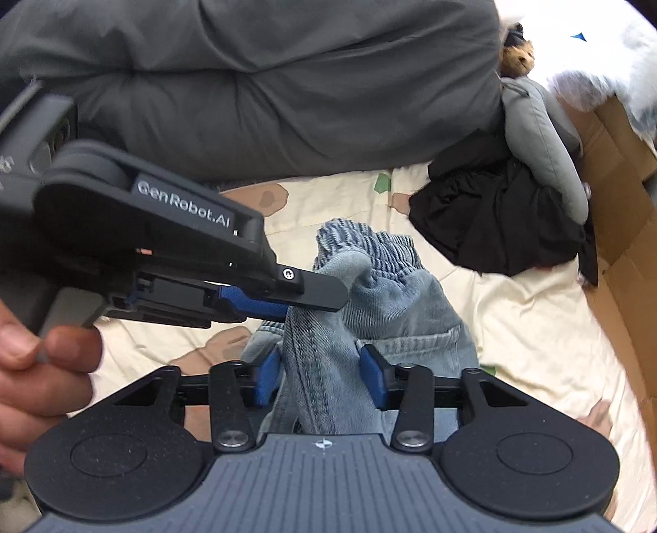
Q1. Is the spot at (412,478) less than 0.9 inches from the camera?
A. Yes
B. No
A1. B.

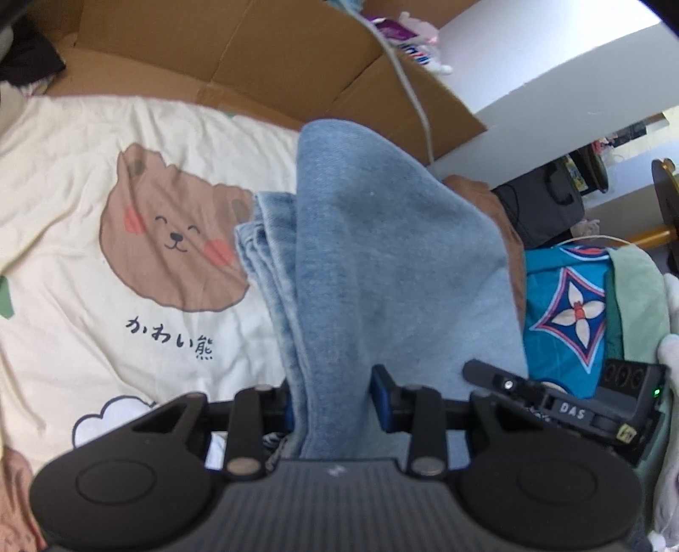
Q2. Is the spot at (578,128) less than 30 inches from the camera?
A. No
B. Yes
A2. B.

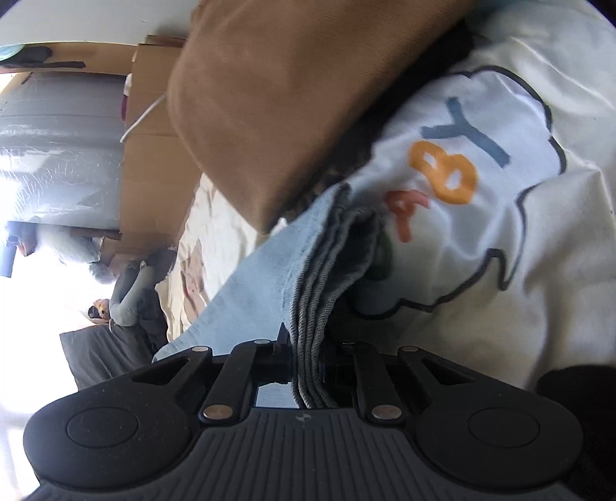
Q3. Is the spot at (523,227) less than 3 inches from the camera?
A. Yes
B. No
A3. B.

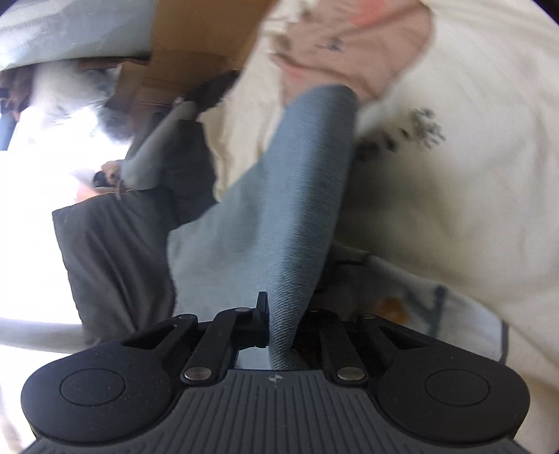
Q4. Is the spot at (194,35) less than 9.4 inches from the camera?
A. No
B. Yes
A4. A.

